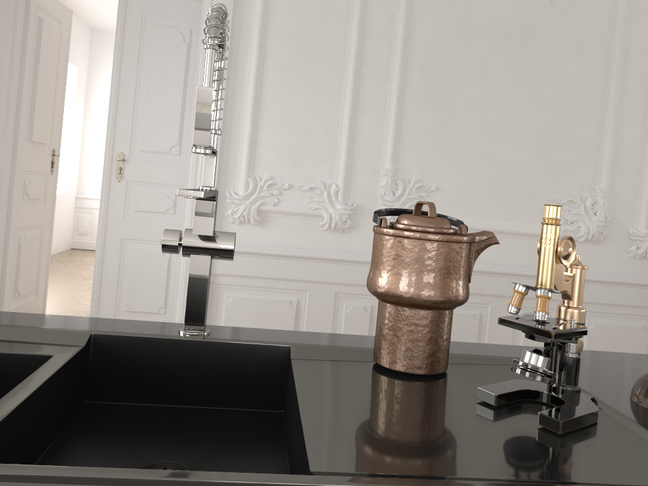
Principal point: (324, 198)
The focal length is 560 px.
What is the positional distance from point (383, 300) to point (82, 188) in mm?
8247

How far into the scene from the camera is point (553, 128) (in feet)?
11.8

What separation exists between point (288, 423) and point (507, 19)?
129 inches

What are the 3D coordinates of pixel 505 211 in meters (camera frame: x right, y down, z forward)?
(1.16, 0.08, 3.57)

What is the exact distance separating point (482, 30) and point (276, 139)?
4.82 feet

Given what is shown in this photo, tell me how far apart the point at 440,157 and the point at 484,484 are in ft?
10.0

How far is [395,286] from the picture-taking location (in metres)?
0.89

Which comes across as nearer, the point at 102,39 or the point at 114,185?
the point at 114,185

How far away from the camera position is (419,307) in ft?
2.92

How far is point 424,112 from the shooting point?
350cm

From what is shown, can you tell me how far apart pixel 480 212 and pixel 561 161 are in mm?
631

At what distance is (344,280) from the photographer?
344cm

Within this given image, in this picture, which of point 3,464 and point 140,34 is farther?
point 140,34

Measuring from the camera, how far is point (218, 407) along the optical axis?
0.98m

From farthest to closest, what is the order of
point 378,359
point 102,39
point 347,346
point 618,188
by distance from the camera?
point 102,39 > point 618,188 > point 347,346 > point 378,359

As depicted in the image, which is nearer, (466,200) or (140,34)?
(466,200)

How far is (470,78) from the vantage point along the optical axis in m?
3.53

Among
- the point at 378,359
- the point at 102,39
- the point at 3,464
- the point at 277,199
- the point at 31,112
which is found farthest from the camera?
the point at 102,39

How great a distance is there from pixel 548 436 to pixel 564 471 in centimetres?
9

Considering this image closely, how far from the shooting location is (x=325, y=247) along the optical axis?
344cm

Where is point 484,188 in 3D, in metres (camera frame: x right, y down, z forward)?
(1.02, -0.06, 3.55)

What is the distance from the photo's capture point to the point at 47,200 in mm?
4281

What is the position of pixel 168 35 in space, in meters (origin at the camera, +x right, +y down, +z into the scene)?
(-1.07, -1.12, 3.85)
